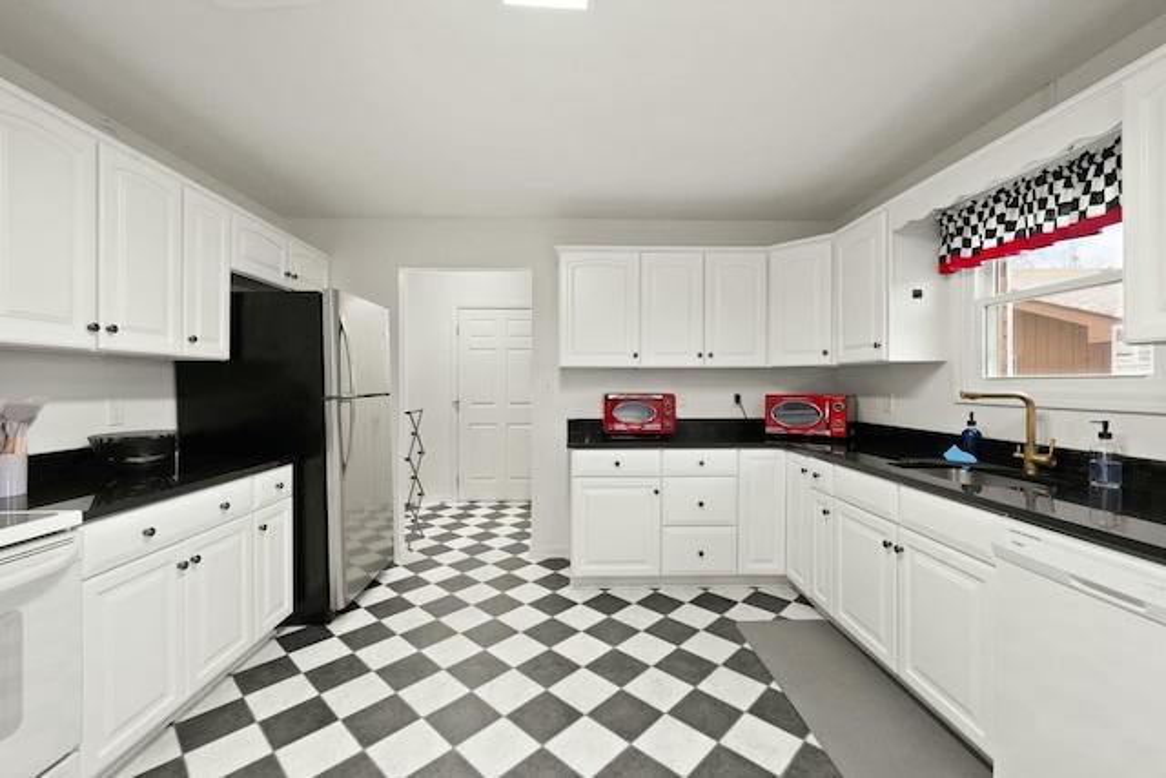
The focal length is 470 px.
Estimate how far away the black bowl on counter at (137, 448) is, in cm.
183.1
